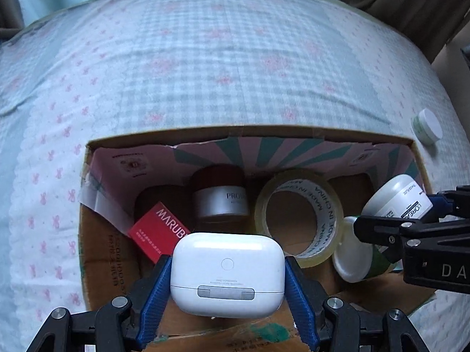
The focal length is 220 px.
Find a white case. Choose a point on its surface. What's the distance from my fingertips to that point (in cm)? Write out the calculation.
Where the fingertips would meet: pixel (228, 263), depth ≈ 13.1 cm
White case: pixel (223, 275), depth ≈ 10.1 cm
Forward = object depth - fingertip depth = 10.1 - 13.1 = -3.0 cm
Right of the fingertips ≈ -0.2 cm
Down from the fingertips ≈ -0.2 cm
Straight-line distance = √(forward² + right² + down²) = √((-3.0)² + (-0.2)² + (-0.2)²) = 3.0 cm
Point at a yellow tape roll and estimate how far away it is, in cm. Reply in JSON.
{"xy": [309, 184], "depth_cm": 20.9}
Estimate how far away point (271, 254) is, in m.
0.105
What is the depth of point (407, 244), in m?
0.089
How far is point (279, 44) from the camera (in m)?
0.288
